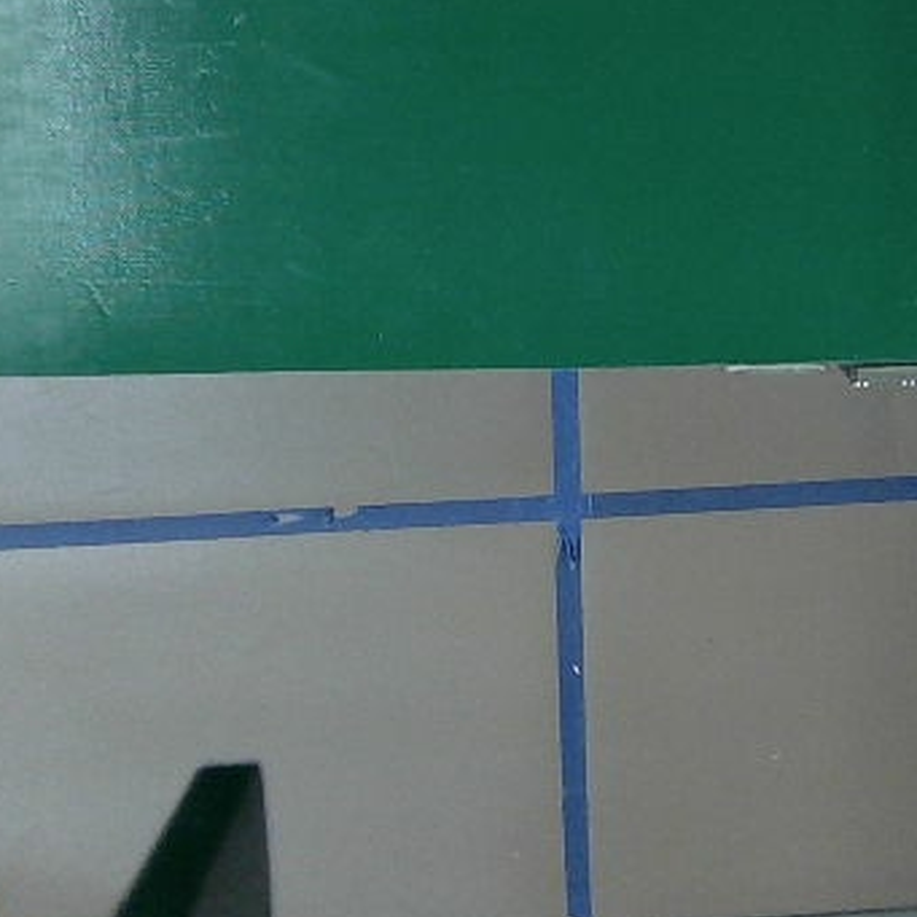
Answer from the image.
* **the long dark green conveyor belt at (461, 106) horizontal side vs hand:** left
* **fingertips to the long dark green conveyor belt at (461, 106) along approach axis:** 0.21 m
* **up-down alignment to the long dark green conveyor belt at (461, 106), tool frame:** up: 0.10 m
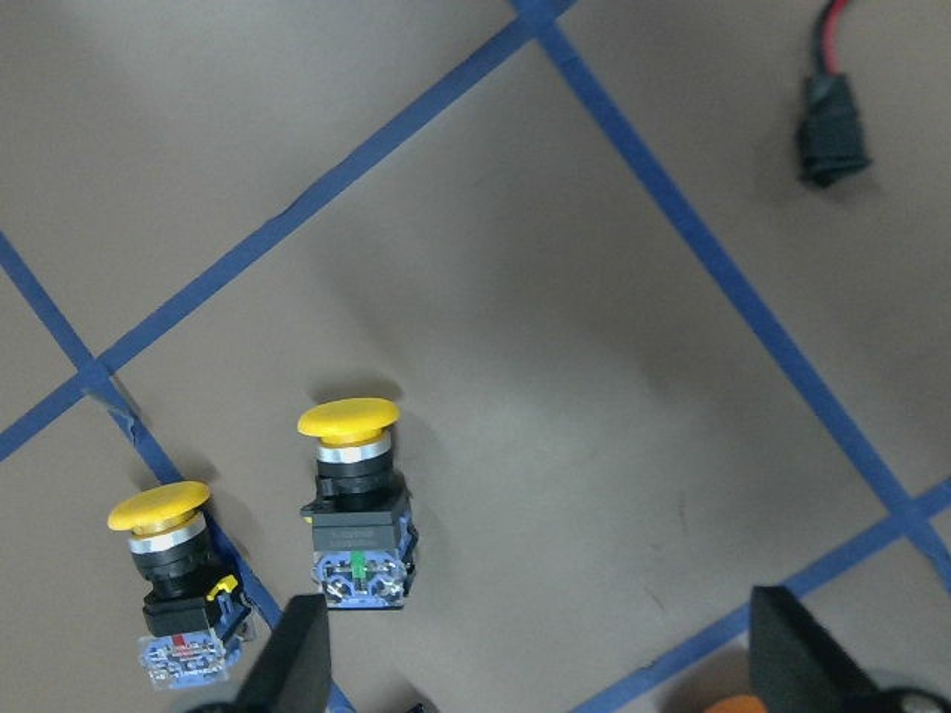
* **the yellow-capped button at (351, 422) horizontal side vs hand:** left
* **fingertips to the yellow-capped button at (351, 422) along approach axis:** 0.10 m
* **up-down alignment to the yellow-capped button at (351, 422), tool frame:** up: 0.02 m
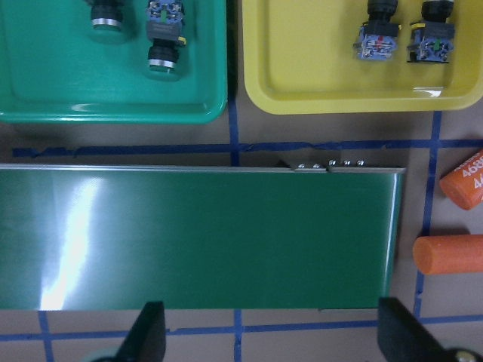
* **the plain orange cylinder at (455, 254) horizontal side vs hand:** right
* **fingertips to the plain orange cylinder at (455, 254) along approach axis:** 0.25 m
